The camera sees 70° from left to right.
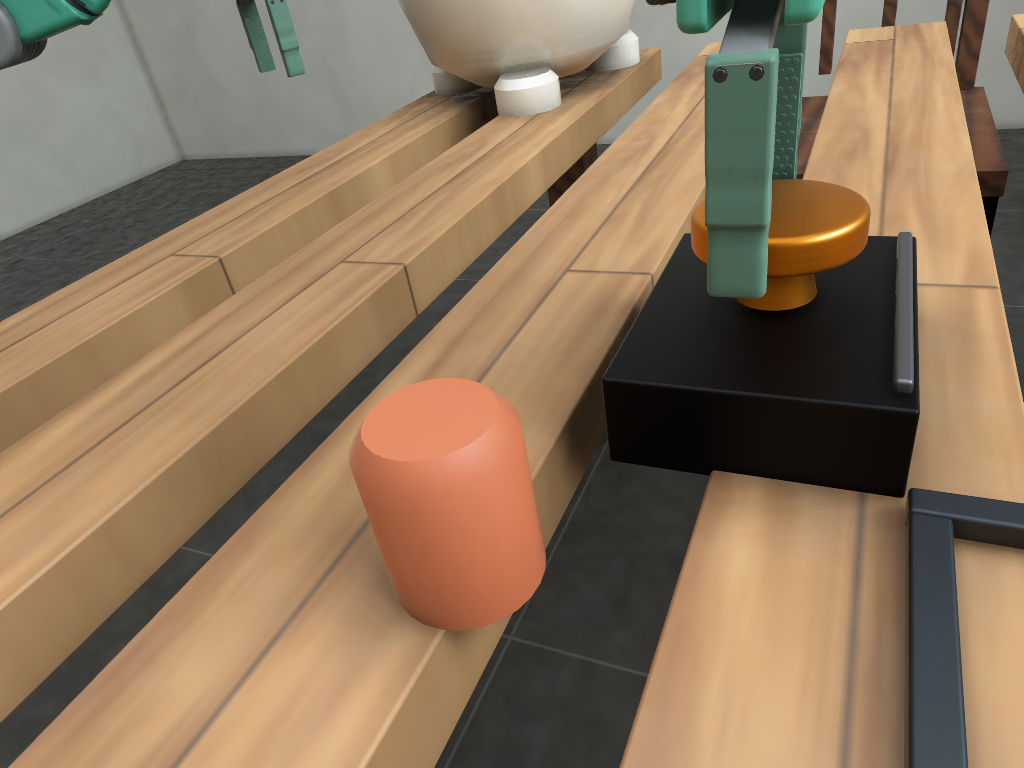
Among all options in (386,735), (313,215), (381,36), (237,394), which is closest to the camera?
(386,735)

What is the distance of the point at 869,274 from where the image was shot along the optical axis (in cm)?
37.6

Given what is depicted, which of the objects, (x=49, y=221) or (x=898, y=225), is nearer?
(x=898, y=225)

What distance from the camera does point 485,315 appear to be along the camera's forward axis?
504 mm

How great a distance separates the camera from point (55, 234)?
3.509 metres

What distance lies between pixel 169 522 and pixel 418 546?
0.227m

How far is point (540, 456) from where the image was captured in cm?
36.5

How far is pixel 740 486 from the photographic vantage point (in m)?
0.325

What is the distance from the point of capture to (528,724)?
3.343ft

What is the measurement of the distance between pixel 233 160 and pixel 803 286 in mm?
4452

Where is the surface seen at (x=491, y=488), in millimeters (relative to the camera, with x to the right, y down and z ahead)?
(-7, 37, 253)

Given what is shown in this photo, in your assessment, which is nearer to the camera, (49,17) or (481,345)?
(481,345)

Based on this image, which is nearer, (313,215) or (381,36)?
(313,215)

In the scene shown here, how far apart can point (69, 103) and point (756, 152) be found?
451.0 centimetres

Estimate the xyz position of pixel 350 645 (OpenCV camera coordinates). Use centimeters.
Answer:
(-6.4, 10.3, 28.6)

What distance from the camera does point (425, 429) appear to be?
0.261 m

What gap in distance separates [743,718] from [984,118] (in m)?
1.553

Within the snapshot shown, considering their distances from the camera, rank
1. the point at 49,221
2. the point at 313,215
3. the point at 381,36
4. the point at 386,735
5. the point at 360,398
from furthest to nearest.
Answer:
the point at 49,221, the point at 381,36, the point at 360,398, the point at 313,215, the point at 386,735

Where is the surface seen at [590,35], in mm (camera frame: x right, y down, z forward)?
(105, -468, 972)

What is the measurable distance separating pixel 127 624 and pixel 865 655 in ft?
4.489

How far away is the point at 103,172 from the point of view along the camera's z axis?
13.169 ft

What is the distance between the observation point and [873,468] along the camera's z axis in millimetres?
302

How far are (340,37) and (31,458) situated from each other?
142.96 inches
